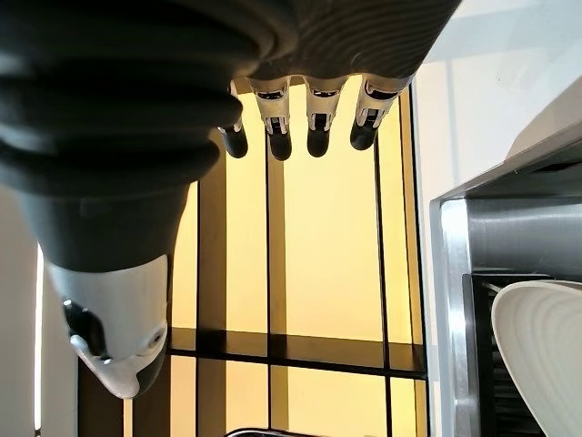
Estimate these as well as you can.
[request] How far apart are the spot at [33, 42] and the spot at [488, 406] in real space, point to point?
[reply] 415 mm
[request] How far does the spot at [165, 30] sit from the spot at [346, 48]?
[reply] 48 mm
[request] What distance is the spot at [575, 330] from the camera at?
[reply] 184 mm
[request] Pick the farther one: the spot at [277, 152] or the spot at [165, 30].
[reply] the spot at [277, 152]
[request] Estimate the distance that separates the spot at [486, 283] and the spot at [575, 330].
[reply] 108 mm
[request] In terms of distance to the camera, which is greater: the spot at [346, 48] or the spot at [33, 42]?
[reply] the spot at [346, 48]
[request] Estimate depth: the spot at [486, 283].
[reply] 289 mm
